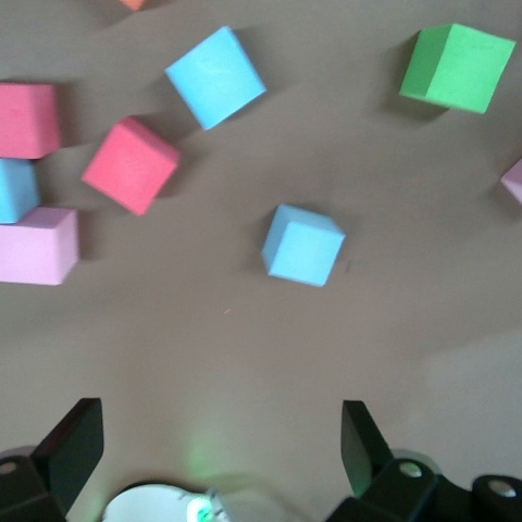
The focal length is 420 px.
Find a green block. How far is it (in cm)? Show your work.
Location: (458, 62)
Endpoints: (412, 54), (498, 80)
Size in pixels = √((498 − 412)² + (80 − 54)²) = 90 px
Physical size ≈ 8.2 cm
Depth = focal length × physical size / size in pixels = 420 × 8.2 / 90 = 38.3 cm
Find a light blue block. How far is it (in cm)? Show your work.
Location: (214, 76)
Endpoints: (185, 99), (247, 57)
Size in pixels = √((247 − 185)² + (99 − 57)²) = 75 px
Physical size ≈ 6.2 cm
Depth = focal length × physical size / size in pixels = 420 × 6.2 / 75 = 34.7 cm
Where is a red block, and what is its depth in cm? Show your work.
Location: (132, 165)
Endpoints: (111, 197), (154, 133)
Size in pixels = √((154 − 111)² + (197 − 133)²) = 77 px
Physical size ≈ 7.5 cm
Depth = focal length × physical size / size in pixels = 420 × 7.5 / 77 = 40.9 cm
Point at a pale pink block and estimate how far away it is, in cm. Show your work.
Location: (33, 250)
Endpoints: (29, 213), (33, 283)
Size in pixels = √((33 − 29)² + (283 − 213)²) = 70 px
Physical size ≈ 7.0 cm
Depth = focal length × physical size / size in pixels = 420 × 7.0 / 70 = 42.0 cm
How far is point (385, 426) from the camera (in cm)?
63.0
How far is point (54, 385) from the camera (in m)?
0.55
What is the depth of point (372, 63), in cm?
41.4
